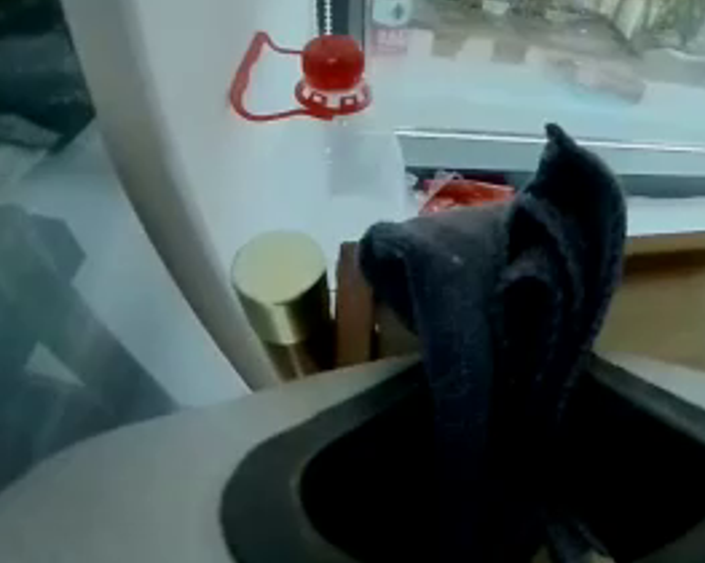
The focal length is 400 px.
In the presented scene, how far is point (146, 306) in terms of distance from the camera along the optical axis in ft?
0.448

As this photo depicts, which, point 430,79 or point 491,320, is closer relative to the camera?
point 491,320

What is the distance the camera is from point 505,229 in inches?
3.58

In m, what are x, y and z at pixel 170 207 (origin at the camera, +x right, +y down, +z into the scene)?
(-0.071, -0.025, 0.161)

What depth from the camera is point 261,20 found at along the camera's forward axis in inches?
8.32

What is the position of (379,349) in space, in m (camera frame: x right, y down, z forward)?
(0.009, 0.024, 0.148)

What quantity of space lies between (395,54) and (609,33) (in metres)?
0.401

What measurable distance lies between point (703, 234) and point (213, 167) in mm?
244

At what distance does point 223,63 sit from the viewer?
0.597 feet

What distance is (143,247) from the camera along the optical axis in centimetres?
13.4

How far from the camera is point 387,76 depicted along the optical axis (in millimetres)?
690

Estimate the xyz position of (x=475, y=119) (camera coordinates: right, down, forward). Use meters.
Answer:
(0.189, -0.257, 0.594)

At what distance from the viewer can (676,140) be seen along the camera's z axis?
1.754ft

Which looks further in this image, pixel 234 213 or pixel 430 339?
pixel 234 213

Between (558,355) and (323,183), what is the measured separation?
0.174 metres

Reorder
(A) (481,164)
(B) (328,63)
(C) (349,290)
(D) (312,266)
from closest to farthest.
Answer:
(D) (312,266), (C) (349,290), (B) (328,63), (A) (481,164)

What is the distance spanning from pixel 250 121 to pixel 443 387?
0.167 metres

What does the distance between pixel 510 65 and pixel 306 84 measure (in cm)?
59.7

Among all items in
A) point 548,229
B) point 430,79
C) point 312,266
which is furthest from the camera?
point 430,79

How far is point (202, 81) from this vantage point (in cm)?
16.6

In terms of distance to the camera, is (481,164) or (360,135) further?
(481,164)

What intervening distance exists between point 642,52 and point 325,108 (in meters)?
0.637

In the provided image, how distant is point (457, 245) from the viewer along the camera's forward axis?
0.312 ft
